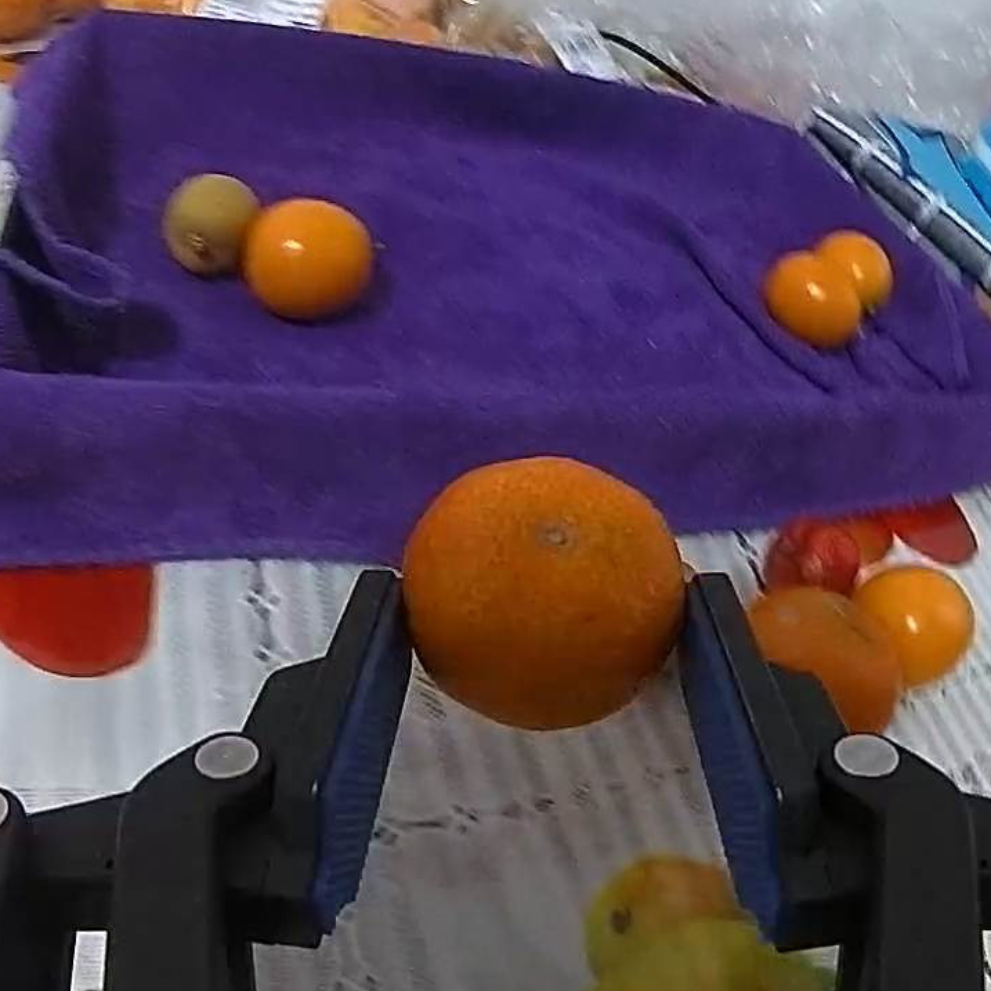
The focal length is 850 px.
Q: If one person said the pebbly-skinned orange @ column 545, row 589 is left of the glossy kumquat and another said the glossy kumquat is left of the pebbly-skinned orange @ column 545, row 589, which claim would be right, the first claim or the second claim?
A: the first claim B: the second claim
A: B
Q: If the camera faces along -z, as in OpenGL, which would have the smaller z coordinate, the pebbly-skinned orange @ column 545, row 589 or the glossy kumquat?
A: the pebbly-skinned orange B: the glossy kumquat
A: B
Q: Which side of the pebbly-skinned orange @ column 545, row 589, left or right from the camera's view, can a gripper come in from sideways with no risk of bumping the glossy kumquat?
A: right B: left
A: A
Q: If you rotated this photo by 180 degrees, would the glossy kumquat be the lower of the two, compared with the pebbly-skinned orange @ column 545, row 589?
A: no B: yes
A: B
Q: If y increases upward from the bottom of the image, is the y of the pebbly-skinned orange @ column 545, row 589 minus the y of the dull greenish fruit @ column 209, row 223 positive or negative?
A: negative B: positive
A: A
